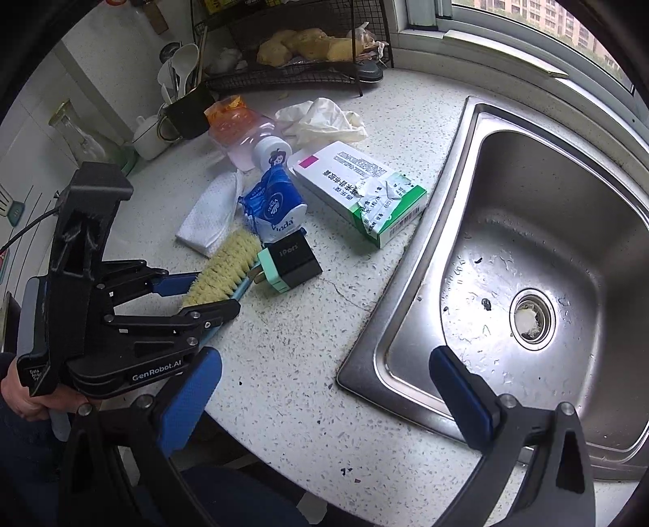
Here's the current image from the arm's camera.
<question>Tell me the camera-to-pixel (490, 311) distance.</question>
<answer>325mm.</answer>
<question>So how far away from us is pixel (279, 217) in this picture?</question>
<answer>192mm.</answer>
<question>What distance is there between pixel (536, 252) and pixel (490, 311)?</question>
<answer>161mm.</answer>
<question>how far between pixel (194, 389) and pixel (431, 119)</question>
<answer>340mm.</answer>
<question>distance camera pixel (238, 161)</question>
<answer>237mm.</answer>
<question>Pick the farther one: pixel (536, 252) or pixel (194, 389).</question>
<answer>Pixel (536, 252).</answer>
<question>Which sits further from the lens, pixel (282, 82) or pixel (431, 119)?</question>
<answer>Pixel (282, 82).</answer>
